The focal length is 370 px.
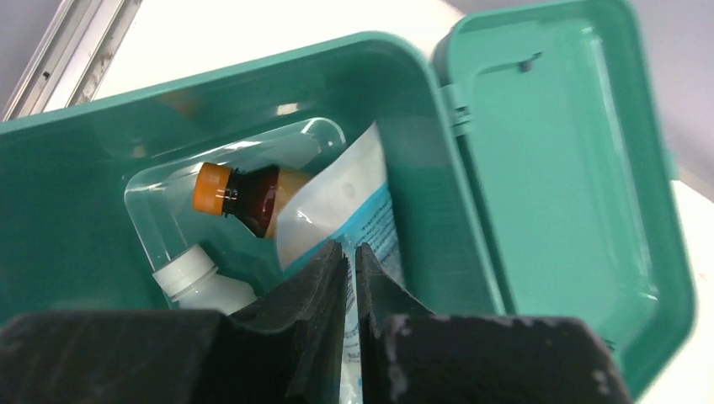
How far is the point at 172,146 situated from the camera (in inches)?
8.17

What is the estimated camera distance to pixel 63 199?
153mm

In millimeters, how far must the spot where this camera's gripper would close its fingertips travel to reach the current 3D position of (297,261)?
23

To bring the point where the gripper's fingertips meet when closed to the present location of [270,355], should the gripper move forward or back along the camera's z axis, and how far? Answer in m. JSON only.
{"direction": "back", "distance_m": 0.103}

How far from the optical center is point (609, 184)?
0.237 m

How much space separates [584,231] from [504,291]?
110mm

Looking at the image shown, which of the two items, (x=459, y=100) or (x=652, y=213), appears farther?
(x=652, y=213)

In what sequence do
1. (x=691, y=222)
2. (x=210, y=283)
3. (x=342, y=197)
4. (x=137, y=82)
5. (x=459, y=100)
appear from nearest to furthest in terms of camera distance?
(x=459, y=100) < (x=342, y=197) < (x=210, y=283) < (x=137, y=82) < (x=691, y=222)

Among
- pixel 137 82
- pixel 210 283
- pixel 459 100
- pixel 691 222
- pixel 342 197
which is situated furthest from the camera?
pixel 691 222

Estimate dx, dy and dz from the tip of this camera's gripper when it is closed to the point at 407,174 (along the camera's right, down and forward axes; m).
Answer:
(0.027, -0.032, 0.026)

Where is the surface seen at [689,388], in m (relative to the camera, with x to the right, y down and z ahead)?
(0.324, 0.181, 0.359)

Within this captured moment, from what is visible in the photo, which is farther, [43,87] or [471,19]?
[43,87]

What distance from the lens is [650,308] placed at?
0.242 metres

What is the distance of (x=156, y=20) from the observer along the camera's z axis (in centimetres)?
22.6

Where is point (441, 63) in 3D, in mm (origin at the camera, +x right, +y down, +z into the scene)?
(31, -56, 143)

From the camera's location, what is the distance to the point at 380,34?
127mm

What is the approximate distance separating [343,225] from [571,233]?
15.1 centimetres

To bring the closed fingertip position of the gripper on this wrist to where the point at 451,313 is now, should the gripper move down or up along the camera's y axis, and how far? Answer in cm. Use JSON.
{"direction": "down", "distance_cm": 3.6}

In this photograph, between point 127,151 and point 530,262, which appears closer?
point 127,151

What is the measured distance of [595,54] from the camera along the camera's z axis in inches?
8.77

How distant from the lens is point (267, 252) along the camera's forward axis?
0.241m

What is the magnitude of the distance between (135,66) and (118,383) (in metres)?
0.249

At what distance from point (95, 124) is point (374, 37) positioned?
0.097m

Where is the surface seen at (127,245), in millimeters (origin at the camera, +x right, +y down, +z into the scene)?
(-134, 22, 207)

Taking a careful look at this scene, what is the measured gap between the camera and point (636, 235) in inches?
9.56

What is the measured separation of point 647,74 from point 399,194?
16.7 centimetres

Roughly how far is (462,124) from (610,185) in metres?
0.162
